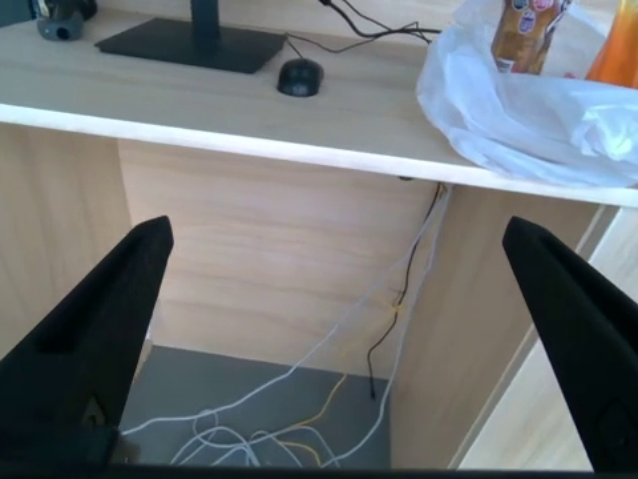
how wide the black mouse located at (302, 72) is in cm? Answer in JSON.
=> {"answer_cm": 4.7}
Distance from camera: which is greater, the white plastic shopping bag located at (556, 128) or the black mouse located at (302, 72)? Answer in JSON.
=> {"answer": "black mouse"}
